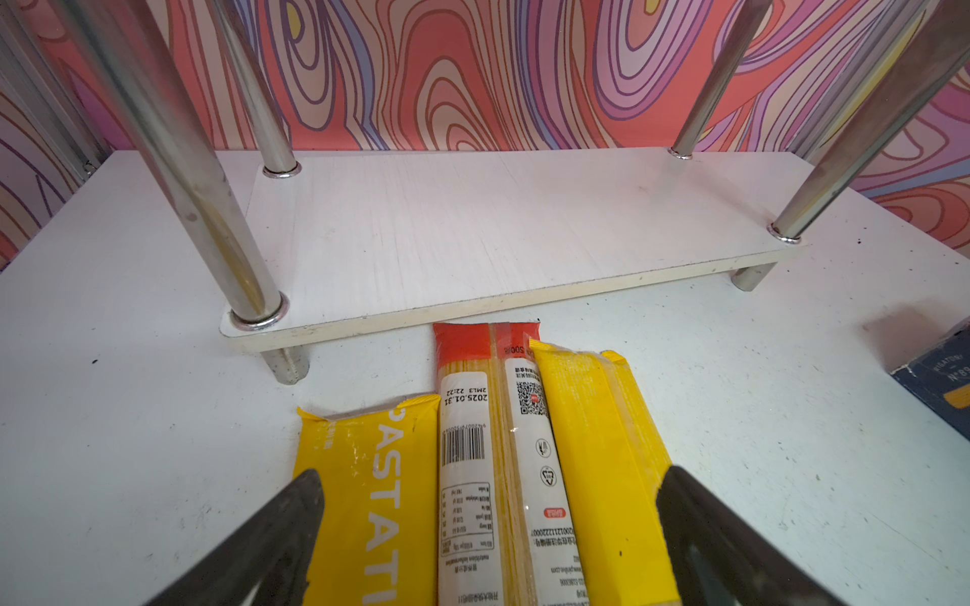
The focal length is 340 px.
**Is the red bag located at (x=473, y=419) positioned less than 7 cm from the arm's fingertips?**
no

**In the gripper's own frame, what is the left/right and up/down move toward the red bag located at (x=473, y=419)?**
0.8 cm left, 7.4 cm down

